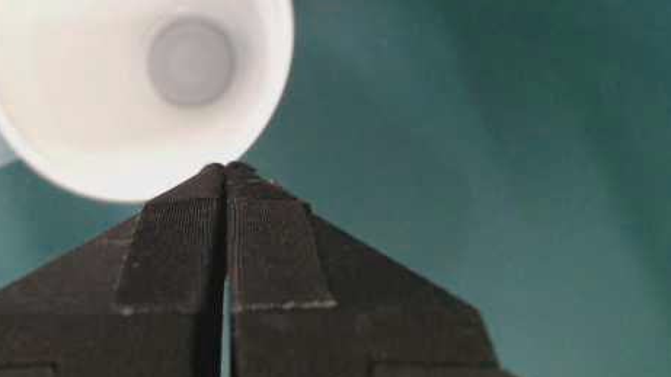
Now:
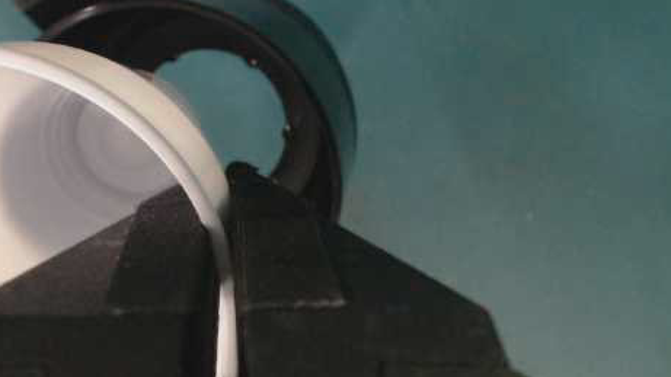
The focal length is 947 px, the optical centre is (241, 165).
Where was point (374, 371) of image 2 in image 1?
on the gripper
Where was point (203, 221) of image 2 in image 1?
moved
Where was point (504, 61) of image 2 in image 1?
out of view
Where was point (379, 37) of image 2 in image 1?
out of view
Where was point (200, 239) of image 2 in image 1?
on the gripper
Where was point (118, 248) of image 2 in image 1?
on the gripper
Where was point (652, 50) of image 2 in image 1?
out of view
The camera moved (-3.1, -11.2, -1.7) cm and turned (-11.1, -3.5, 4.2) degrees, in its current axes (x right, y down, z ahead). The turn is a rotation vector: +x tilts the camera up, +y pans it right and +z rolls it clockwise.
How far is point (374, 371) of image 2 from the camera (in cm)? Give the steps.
In image 1: it moves with the camera, so can't triangulate
Depth by eye ≈ 8.0 cm
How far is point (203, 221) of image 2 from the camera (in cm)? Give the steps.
In image 1: it moved, so can't triangulate
Depth by eye ≈ 12.2 cm
